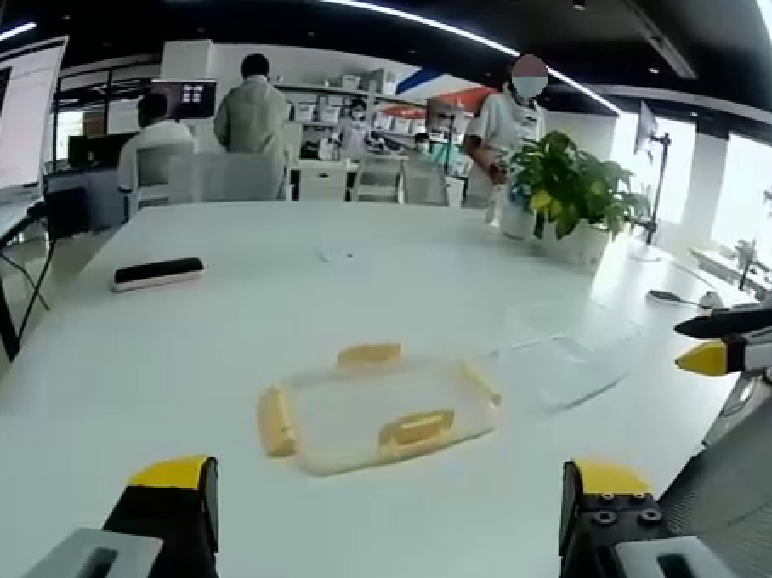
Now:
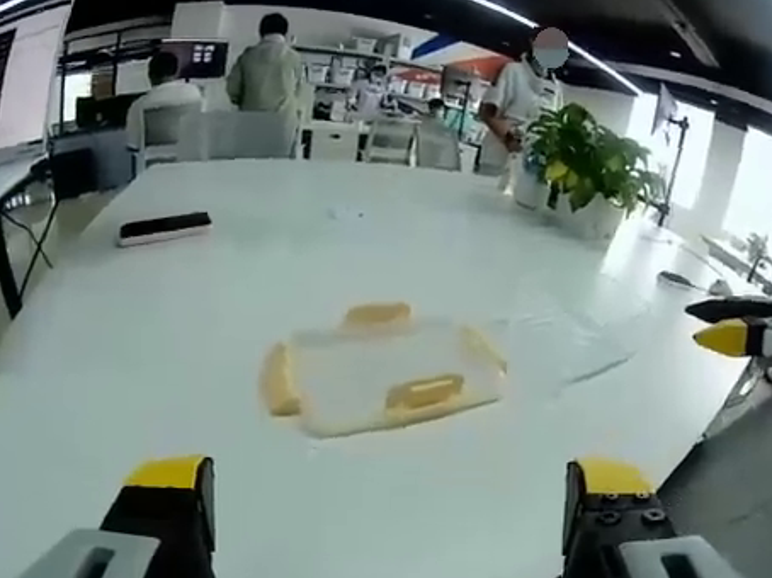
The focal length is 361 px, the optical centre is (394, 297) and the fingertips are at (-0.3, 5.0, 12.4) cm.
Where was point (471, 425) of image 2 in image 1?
[465, 457]
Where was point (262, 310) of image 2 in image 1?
[256, 353]
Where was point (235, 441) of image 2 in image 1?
[234, 480]
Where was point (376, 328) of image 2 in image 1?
[368, 368]
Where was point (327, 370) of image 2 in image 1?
[321, 411]
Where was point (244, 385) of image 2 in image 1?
[240, 426]
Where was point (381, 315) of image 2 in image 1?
[373, 355]
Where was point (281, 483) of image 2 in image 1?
[280, 519]
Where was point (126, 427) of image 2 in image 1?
[126, 466]
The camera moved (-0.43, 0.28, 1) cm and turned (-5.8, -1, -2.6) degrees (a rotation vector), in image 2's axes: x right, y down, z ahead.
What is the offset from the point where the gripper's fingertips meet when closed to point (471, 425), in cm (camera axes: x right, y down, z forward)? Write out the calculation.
In image 1: (465, 457)
Lens distortion: too large to triangulate
Depth ≈ 25.2 cm
Right of the camera ≈ 5.8 cm
Down from the camera ≈ 9.5 cm
From the fingertips = (right, down, depth) − fingertips = (5.8, 9.5, 25.2) − (-0.3, 5.0, 12.4) = (6.1, 4.5, 12.8) cm
Would the fingertips close on that exact spot? no
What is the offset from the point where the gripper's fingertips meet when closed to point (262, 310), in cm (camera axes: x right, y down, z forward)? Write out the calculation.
In image 1: (256, 353)
Lens distortion: small
With the camera's turn undone = (256, 353) rotated by (5.8, 1, 2.6) degrees = (263, 310)
Disparity in x = 263 − 262 = 1 px, too small to triangulate
Depth ≈ 33.7 cm
Right of the camera ≈ -12.9 cm
Down from the camera ≈ 1.2 cm
From the fingertips = (right, down, depth) − fingertips = (-12.9, 1.2, 33.7) − (-0.3, 5.0, 12.4) = (-12.6, -3.8, 21.3) cm
Would the fingertips close on that exact spot? no
